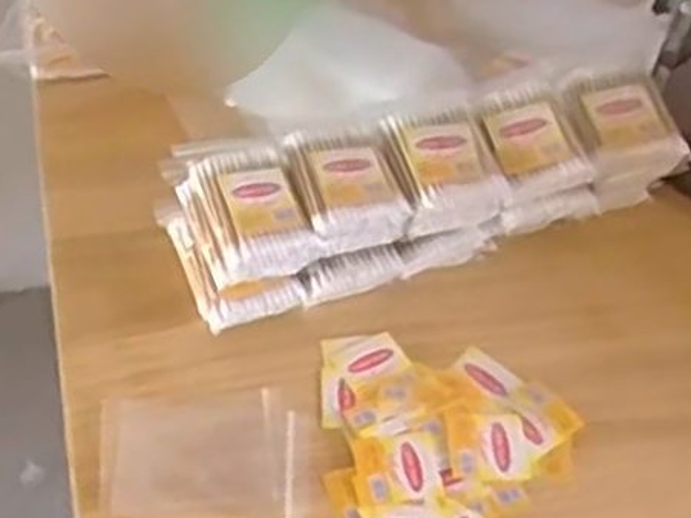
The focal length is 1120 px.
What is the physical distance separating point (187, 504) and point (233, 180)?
18.3cm

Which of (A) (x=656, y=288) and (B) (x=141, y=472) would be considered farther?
(A) (x=656, y=288)

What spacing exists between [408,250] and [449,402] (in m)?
0.093

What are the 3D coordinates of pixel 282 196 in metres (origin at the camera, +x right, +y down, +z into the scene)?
(-0.035, -0.035, 0.627)

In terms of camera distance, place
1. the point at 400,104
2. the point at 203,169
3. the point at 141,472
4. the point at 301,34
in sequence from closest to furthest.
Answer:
1. the point at 141,472
2. the point at 203,169
3. the point at 400,104
4. the point at 301,34

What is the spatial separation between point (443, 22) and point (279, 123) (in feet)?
0.515

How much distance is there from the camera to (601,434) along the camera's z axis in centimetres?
63.4

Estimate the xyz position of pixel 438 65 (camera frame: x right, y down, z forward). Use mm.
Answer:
(61, -128, 754)

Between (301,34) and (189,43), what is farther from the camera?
(301,34)

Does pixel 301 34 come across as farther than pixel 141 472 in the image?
Yes

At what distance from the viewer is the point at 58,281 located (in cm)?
66.8

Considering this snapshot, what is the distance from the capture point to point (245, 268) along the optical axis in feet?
1.999

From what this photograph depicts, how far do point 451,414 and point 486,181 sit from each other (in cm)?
13.4

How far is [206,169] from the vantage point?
63.5 centimetres

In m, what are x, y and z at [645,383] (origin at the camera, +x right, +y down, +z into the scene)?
(0.175, 0.073, 0.667)

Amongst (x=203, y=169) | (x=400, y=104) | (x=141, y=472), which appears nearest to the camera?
(x=141, y=472)

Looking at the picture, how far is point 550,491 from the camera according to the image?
60.6cm

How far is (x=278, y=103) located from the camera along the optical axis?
0.746m

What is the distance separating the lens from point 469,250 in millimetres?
672

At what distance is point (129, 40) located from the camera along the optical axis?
0.722 meters

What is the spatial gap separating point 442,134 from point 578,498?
0.724ft

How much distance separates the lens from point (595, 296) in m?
0.702

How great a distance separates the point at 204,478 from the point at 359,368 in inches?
4.42
